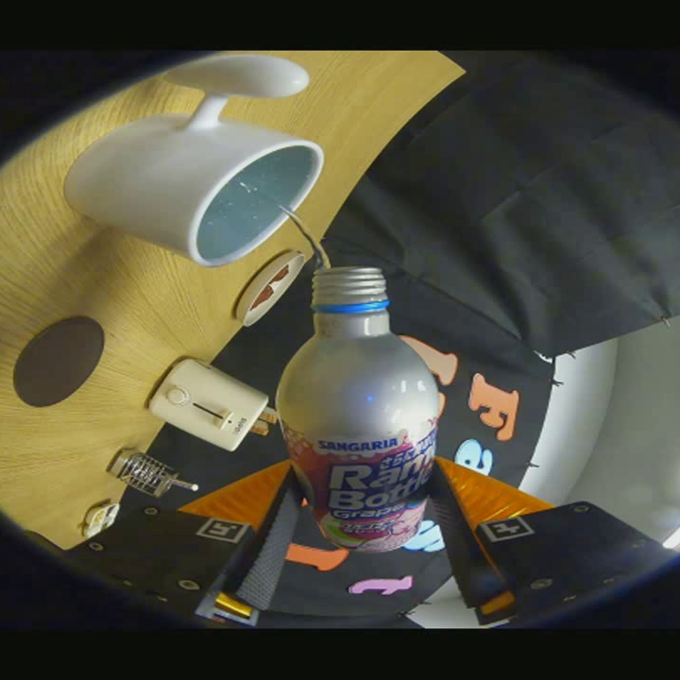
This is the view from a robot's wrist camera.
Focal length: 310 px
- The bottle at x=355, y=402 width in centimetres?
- About 5.8 centimeters.
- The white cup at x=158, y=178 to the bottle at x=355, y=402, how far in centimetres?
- About 10.8 centimeters.
